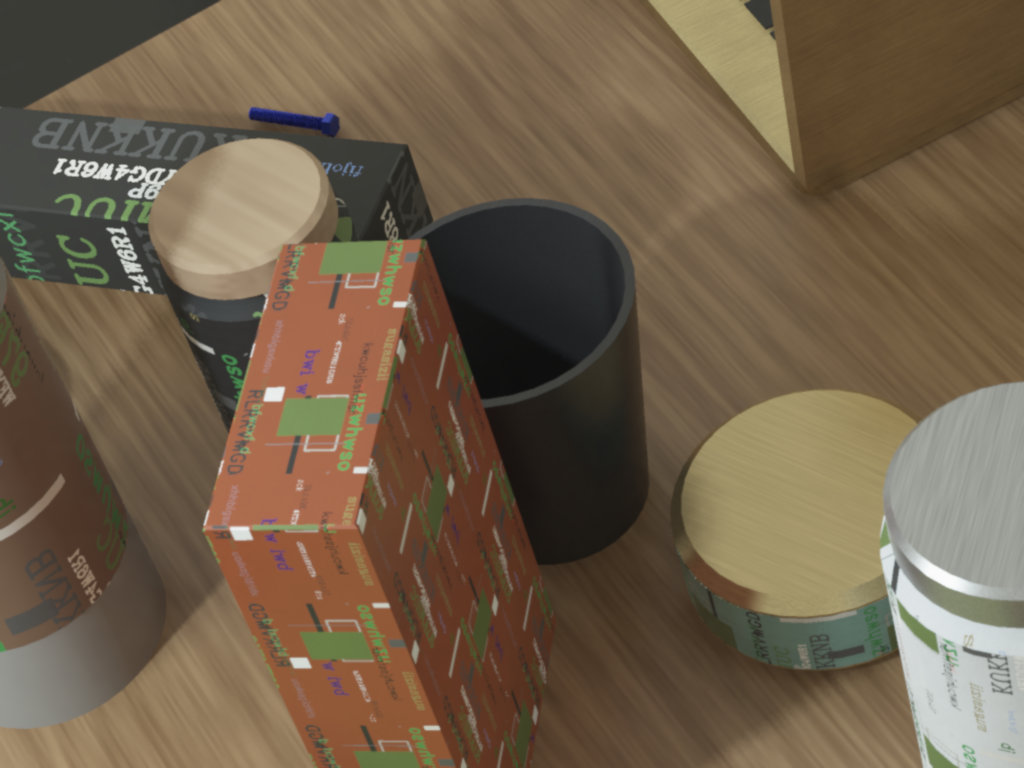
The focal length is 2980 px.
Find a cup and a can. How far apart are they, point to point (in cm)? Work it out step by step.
Cup: pixel (534, 330), depth ≈ 92.8 cm
Can: pixel (793, 528), depth ≈ 86.4 cm
Gap in the image plane ≈ 9.5 cm
Depth gap = 92.8 - 86.4 = 6.4 cm
Straight-line distance = sqrt(gap in the image plane^2 + depth gap^2) = sqrt(9.5^2 + 6.4^2) = 11.5 cm
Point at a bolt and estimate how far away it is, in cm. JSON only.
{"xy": [298, 120], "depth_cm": 107.1}
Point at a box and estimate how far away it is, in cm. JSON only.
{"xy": [379, 522], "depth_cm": 73.7}
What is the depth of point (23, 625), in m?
0.89
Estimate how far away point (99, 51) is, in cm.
259.5
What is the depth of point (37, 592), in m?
0.88
